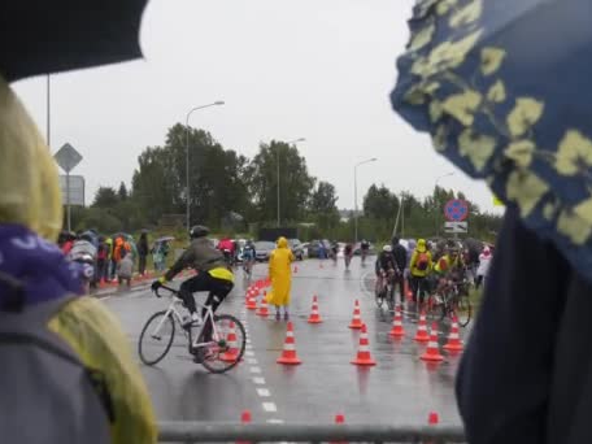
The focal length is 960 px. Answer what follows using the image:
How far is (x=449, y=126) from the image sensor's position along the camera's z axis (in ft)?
4.59

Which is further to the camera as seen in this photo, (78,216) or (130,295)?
(78,216)

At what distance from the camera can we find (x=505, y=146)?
1.32 m

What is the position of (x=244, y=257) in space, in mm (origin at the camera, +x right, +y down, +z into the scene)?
(-2427, 1689, 45196)

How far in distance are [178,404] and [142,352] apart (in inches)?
112

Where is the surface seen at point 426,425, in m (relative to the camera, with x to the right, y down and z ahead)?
(0.50, 0.78, 3.67)

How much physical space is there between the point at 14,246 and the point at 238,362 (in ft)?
38.7

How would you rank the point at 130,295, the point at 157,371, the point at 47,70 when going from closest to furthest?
the point at 47,70 → the point at 157,371 → the point at 130,295

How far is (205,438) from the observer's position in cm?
357

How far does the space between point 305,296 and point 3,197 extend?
28.3m

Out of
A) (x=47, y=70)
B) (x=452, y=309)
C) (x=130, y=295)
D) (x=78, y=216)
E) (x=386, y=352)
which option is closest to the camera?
(x=47, y=70)

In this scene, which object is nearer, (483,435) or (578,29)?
(578,29)

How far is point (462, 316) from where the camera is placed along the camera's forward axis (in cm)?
2067

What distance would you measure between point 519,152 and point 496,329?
1.53 ft

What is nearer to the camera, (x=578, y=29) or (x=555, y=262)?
(x=578, y=29)

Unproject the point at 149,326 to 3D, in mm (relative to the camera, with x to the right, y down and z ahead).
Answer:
(-2020, 1446, 13178)

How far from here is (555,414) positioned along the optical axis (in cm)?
166

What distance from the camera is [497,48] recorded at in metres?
1.35

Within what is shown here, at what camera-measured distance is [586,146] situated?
127cm

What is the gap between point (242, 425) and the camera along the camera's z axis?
3564 millimetres

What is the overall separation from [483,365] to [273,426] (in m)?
1.94

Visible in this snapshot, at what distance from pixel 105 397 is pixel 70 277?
0.21 meters

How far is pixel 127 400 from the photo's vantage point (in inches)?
65.9
